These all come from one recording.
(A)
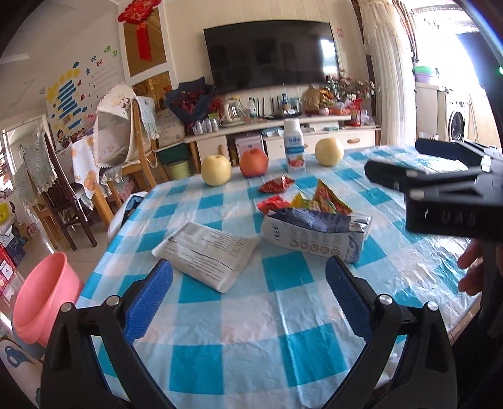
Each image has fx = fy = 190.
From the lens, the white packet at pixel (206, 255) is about 0.254 metres away.
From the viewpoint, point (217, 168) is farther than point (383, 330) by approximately 0.416 metres.
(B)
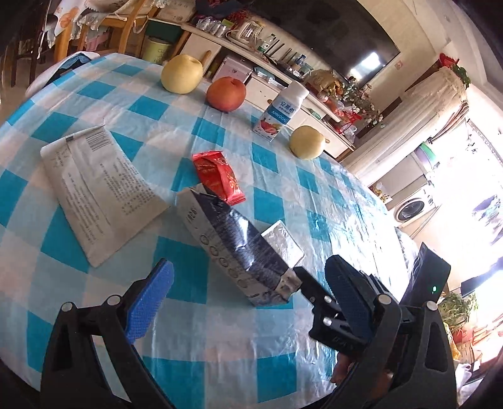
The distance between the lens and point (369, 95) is 1.383 metres.
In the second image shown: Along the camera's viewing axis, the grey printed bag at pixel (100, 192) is 0.138 metres out.
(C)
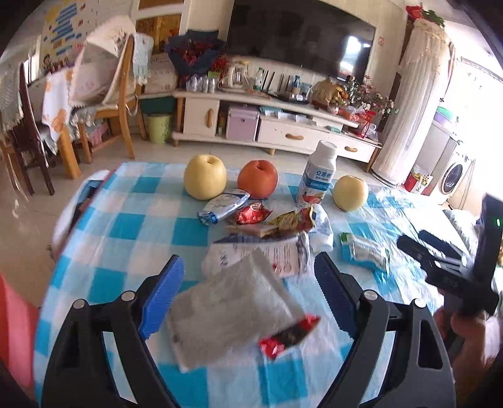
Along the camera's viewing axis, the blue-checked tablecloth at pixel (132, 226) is 0.274 metres out.
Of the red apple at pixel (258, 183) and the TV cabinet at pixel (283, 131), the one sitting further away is the TV cabinet.
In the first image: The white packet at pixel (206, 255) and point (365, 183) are 0.361 metres apart.
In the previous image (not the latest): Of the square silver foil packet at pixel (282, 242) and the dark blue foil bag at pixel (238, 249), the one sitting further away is the square silver foil packet.
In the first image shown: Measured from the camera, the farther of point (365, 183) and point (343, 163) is point (343, 163).
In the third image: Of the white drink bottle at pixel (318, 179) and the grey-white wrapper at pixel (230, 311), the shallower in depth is the grey-white wrapper.
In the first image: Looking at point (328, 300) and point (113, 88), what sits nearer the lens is point (328, 300).
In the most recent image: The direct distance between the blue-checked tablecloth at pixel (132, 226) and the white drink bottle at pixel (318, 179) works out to 0.331 metres.
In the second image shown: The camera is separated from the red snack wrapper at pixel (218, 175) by 0.225 metres.
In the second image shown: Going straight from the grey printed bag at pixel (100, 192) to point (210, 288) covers 0.138 metres.
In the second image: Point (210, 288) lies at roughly 0.170 metres from the camera.
